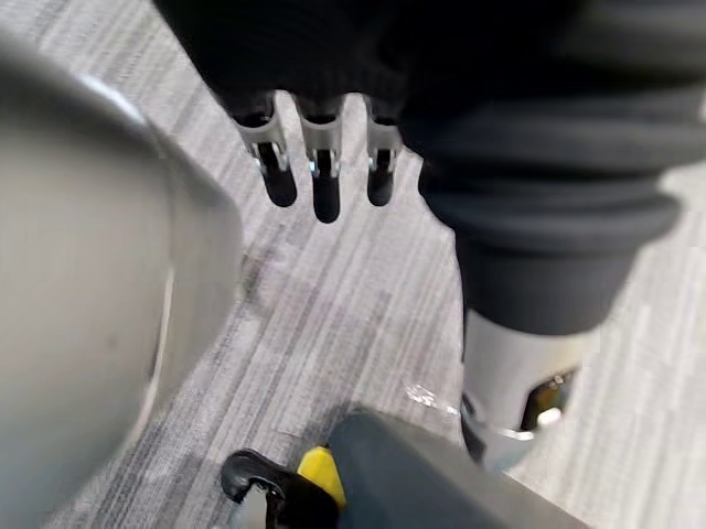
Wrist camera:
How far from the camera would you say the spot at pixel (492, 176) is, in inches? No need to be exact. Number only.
3
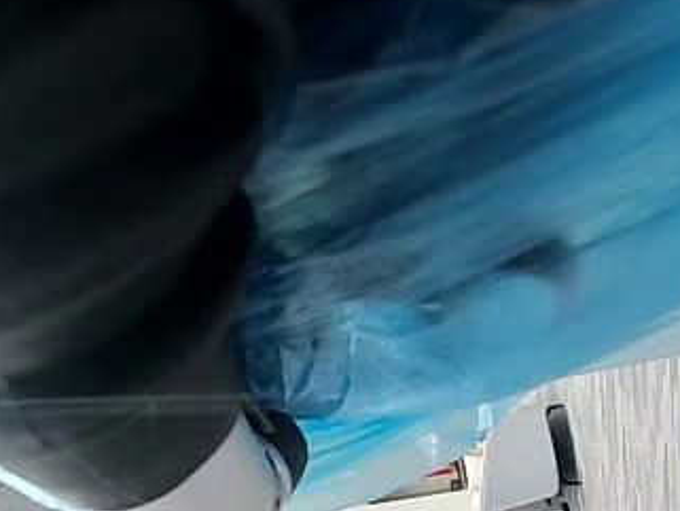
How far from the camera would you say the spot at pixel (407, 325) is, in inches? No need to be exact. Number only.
4
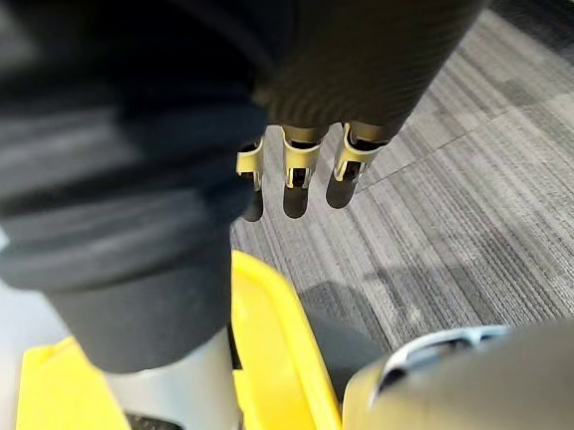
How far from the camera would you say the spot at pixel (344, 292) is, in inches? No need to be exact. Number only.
23
